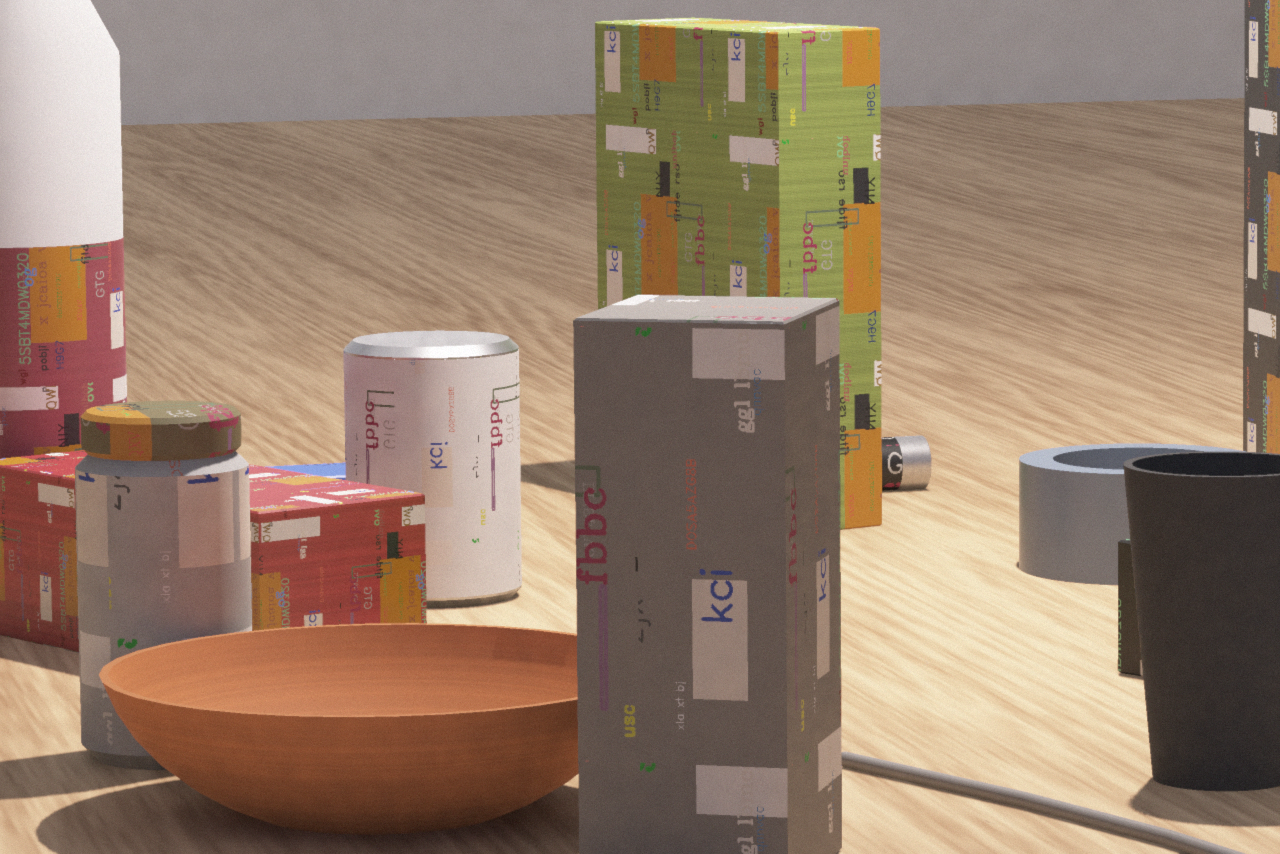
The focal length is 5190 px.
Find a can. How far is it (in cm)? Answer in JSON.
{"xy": [444, 450], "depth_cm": 215.9}
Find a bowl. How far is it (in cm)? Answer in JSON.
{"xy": [359, 752], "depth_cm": 165.1}
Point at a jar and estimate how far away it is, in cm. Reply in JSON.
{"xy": [156, 545], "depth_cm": 180.1}
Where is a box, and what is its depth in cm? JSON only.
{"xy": [708, 575], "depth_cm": 159.0}
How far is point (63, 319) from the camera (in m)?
2.140
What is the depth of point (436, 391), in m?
2.156
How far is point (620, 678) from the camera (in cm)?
160.2
